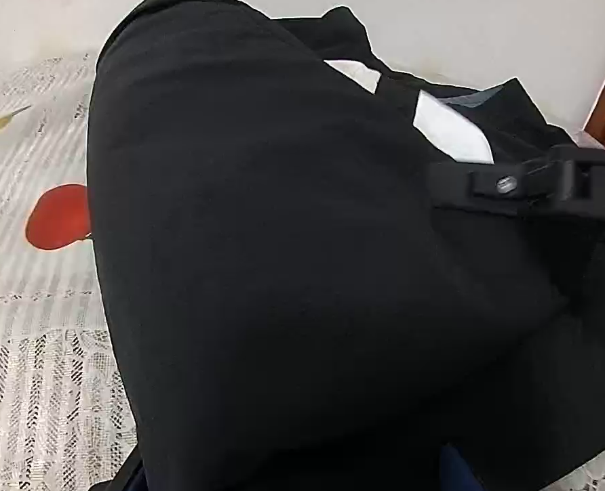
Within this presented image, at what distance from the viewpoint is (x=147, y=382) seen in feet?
0.29

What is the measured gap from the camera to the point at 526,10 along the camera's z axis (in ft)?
1.58

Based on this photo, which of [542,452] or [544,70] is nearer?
[542,452]

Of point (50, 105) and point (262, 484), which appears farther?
point (50, 105)

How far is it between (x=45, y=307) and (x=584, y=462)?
0.23 metres

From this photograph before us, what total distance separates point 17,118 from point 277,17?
31.7cm

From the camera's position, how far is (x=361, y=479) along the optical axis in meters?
0.10

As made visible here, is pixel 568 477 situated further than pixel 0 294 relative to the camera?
No

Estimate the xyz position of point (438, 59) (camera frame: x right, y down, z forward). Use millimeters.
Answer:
(186, -272, 525)

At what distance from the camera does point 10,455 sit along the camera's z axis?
95 millimetres

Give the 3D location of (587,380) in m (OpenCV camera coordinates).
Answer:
(0.123, 0.051, 0.140)

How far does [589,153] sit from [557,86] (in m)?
0.67

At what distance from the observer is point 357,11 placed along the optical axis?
0.46m

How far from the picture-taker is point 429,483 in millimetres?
105

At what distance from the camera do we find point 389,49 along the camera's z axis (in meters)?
0.51

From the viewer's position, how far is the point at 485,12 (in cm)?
48.3

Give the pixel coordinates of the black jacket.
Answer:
(311, 282)

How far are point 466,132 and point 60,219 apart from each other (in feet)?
0.65
